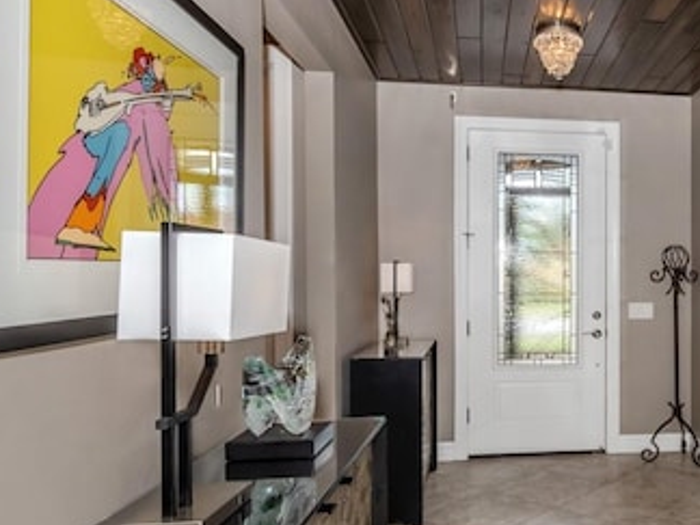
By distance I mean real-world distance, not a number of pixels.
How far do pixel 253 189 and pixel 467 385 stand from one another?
271 centimetres

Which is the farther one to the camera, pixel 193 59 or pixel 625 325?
pixel 625 325

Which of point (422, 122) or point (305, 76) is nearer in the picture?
point (305, 76)

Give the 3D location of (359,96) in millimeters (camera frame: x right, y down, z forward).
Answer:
(103, -997, 3943)

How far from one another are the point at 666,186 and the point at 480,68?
161 centimetres

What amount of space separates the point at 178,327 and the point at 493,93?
372 centimetres

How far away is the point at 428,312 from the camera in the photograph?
4.42 m

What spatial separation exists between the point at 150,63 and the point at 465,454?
3.52 metres

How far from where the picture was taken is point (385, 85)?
451 centimetres

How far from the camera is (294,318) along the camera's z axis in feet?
10.2

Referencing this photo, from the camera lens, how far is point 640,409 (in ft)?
13.7

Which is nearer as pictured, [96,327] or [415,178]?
[96,327]

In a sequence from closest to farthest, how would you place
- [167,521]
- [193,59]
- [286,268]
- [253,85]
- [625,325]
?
[167,521] < [286,268] < [193,59] < [253,85] < [625,325]

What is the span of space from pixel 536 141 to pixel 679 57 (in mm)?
1089

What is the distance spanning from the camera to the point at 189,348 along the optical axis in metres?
1.71

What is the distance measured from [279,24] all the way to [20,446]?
1.82 meters

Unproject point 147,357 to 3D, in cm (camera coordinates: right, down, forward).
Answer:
(-43, 22, 152)

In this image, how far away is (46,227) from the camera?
4.02ft

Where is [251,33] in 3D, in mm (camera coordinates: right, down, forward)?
(-283, -728, 2184)

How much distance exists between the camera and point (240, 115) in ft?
6.65

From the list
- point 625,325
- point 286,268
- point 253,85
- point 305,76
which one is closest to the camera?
point 286,268

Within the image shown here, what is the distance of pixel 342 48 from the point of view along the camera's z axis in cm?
348

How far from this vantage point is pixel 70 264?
1278mm
